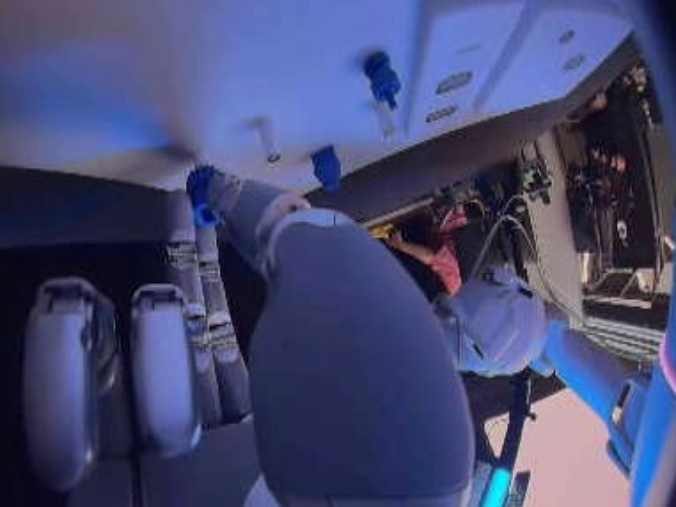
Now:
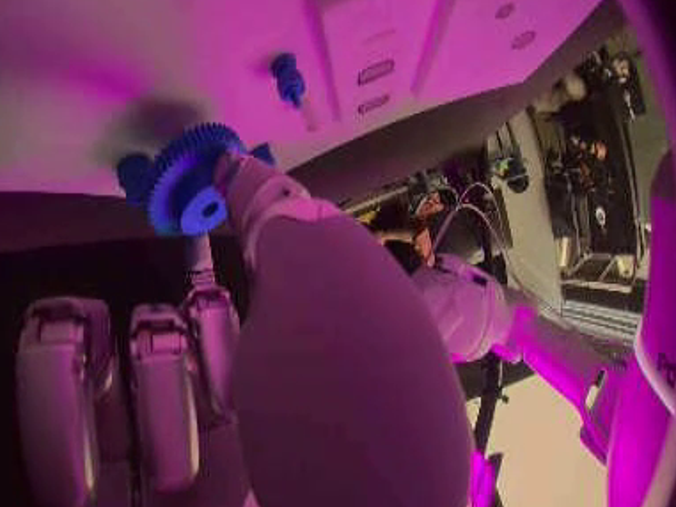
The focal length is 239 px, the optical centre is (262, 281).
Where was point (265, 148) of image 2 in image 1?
[330, 149]
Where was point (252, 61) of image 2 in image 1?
[355, 55]
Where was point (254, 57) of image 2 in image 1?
[358, 52]
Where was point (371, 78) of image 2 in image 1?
[449, 88]
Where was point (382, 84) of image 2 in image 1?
[455, 94]
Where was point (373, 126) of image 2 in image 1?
[430, 136]
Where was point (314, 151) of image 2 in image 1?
[373, 157]
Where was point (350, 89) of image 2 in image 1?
[428, 97]
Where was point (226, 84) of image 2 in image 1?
[323, 75]
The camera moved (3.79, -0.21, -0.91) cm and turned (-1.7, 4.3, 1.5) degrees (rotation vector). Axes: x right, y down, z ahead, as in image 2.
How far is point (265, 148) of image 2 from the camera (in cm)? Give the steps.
Match in image 1: (330, 149)
Lens distortion: too large to triangulate
Depth by eye ~ 17.8 cm
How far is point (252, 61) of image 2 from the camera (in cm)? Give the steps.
Match in image 1: (355, 55)
Lens distortion: too large to triangulate
Depth by eye ~ 9.4 cm
